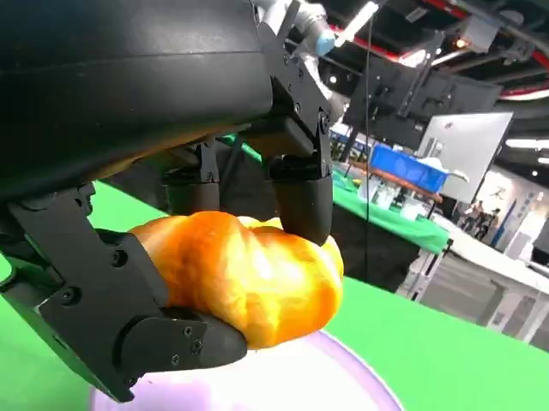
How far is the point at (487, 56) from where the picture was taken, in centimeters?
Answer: 443.2cm.
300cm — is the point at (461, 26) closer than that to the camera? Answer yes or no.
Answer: No.
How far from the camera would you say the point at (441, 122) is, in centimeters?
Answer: 155.7cm.
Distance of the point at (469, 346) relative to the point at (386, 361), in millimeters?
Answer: 203mm.
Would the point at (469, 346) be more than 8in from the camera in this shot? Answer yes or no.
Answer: Yes.
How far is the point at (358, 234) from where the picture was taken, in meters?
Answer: 0.974m.
